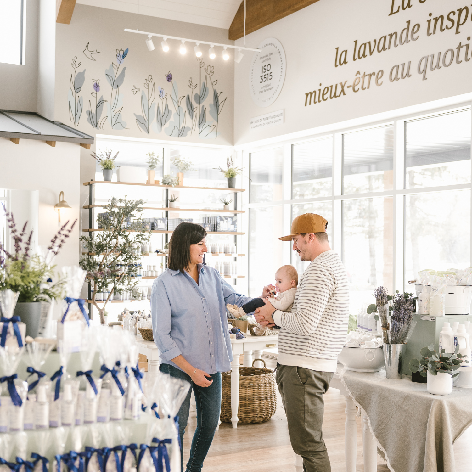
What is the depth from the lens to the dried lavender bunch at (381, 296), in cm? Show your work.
Edges: (380, 285), (380, 306)
True size across the view ≈ 12.3 cm
Size in the image = 306 − 285 = 21 px
Focal length ≈ 550 px
Depth = focal length × true size / size in the image = 550 × 12.3 / 21 = 322.1 cm
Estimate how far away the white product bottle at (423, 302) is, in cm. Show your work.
Edges: (424, 286), (424, 314)
True size across the view ≈ 16.8 cm
Size in the image = 314 − 286 = 28 px
Depth = focal length × true size / size in the image = 550 × 16.8 / 28 = 330.0 cm
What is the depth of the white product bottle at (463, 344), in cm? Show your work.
Edges: (459, 323), (465, 366)
True size across the view ≈ 23.4 cm
Size in the image = √((465 − 459)² + (366 − 323)²) = 43 px
Depth = focal length × true size / size in the image = 550 × 23.4 / 43 = 299.3 cm
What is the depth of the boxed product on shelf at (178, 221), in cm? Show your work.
Edges: (167, 222), (192, 221)
True size across the view ≈ 36.6 cm
Size in the image = √((192 − 167)² + (222 − 221)²) = 25 px
Depth = focal length × true size / size in the image = 550 × 36.6 / 25 = 805.2 cm
